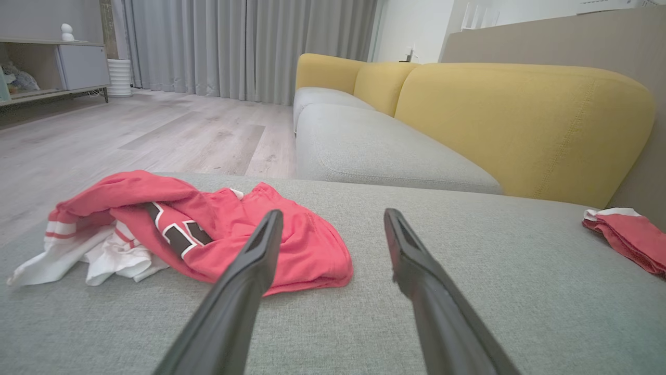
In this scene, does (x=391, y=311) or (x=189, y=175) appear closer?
(x=391, y=311)

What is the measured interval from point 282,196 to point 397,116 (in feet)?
4.667

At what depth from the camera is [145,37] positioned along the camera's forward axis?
115.33 inches

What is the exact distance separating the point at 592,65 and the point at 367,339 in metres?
1.204

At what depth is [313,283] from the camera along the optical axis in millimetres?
221

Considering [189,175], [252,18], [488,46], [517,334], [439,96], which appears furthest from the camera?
[252,18]

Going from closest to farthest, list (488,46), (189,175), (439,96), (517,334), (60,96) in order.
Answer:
(517,334)
(189,175)
(439,96)
(488,46)
(60,96)

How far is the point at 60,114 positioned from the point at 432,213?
2674 mm

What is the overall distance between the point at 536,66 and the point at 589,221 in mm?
630

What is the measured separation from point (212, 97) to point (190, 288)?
3.675 m

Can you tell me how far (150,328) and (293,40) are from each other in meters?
3.719

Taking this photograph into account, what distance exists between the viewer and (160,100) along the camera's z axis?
266.9 centimetres

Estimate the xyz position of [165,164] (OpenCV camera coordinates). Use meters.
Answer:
(-0.872, -0.177, 1.288)

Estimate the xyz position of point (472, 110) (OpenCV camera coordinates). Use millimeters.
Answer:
(519, -333, 947)

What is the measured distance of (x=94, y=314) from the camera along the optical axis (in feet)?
0.582

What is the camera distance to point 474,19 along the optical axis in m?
1.587

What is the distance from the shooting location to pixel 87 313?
0.583 ft

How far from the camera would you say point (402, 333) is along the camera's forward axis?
198 millimetres

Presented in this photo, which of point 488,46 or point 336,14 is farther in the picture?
point 336,14

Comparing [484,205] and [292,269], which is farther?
[484,205]

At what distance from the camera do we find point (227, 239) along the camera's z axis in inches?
8.95

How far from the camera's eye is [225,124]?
84.46 inches

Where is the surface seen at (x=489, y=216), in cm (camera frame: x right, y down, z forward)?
(24.3, 2.7, 39.4)
